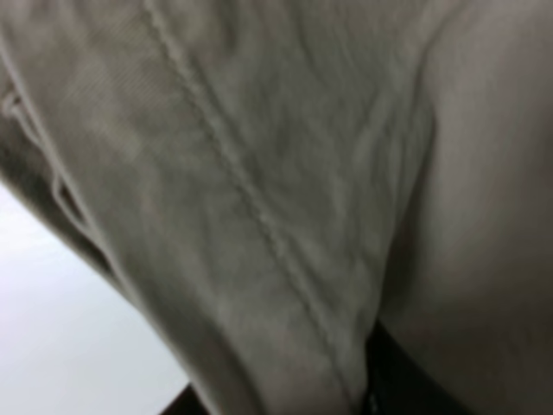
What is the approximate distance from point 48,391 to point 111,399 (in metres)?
0.023

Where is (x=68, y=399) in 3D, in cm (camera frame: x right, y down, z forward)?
(-7.7, 7.2, 19.9)

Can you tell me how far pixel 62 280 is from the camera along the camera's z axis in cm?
19.4

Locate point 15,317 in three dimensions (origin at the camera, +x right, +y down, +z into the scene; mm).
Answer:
(-96, 41, 195)

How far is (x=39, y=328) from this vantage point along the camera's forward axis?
0.196 metres

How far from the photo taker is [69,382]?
0.649ft

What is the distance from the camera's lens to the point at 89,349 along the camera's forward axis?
0.197 meters

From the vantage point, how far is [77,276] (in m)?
0.194

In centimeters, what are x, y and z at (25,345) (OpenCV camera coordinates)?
(-9.3, 5.2, 19.6)

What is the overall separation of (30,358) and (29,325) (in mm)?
13

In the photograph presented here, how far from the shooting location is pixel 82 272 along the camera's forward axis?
193mm

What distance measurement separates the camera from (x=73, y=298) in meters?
0.195

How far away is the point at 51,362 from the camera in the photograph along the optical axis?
7.76 inches

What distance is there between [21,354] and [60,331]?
0.056 ft

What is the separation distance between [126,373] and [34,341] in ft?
0.117

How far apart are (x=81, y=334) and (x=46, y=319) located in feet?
0.046

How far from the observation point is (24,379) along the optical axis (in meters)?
0.198
